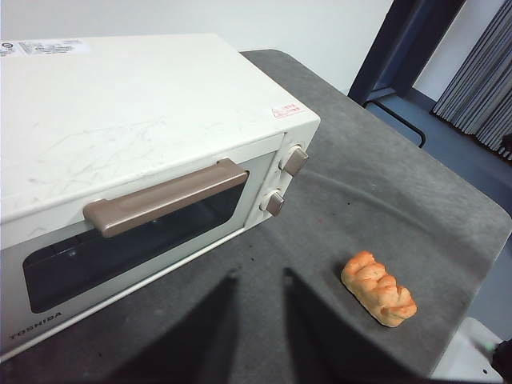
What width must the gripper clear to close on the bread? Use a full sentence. The width across the bread works out to 6 centimetres.
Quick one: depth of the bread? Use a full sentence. The camera depth at the bread is 47 centimetres.
